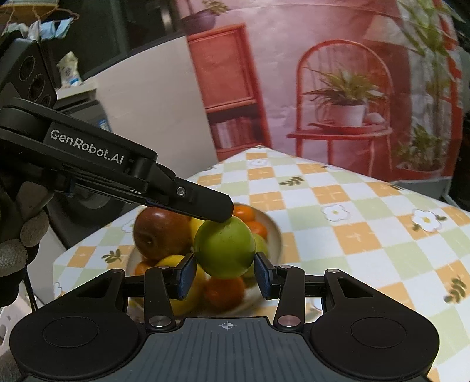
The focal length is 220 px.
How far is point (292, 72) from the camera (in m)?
0.614
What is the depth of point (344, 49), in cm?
52.7
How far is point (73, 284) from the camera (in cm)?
26.8
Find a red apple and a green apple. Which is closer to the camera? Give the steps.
Red apple: at (162, 232), depth ≈ 21.4 cm
Green apple: at (224, 247), depth ≈ 12.7 cm
Comparison: 12.7 < 21.4
Answer: green apple
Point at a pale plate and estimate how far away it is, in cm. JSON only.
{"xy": [253, 296], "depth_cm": 19.0}
